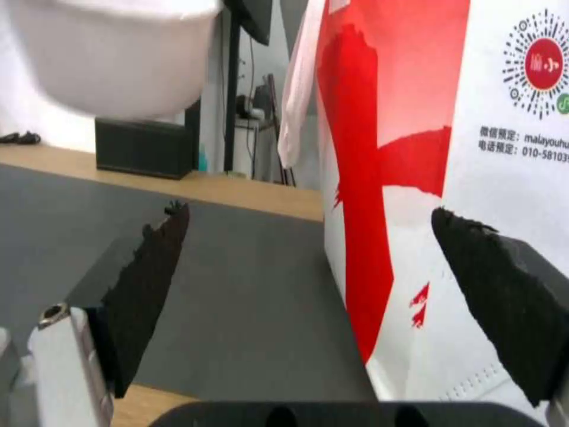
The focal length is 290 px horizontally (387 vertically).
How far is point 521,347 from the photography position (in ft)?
0.28

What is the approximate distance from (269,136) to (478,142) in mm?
2579

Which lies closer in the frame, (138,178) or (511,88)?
(511,88)

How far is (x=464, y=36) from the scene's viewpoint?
6.72 inches

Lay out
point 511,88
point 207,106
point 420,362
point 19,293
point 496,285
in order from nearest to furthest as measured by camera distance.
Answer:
point 496,285 → point 511,88 → point 420,362 → point 19,293 → point 207,106

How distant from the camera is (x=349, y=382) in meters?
0.26

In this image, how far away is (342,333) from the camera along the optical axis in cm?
31.2

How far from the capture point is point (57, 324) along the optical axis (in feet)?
0.23

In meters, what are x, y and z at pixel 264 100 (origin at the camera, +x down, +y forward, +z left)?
(-0.756, 2.579, 0.196)

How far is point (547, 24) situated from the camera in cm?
16.4

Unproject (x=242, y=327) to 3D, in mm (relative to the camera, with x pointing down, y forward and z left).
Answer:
(88, 298, 45)

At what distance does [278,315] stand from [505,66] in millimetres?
255

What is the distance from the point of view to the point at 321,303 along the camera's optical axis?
353mm

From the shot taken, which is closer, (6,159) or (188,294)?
(188,294)

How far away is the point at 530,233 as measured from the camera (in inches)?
7.09

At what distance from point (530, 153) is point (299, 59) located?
0.17m

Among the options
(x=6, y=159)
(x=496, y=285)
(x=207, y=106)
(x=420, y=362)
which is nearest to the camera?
(x=496, y=285)

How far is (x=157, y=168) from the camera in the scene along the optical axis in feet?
2.33

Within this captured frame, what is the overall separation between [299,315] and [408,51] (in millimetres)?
228

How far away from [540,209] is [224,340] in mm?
258

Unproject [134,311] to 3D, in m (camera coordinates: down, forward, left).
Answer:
(0.023, 0.090, 0.048)

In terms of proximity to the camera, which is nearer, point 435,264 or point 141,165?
point 435,264

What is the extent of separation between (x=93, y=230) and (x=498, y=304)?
48.8 cm
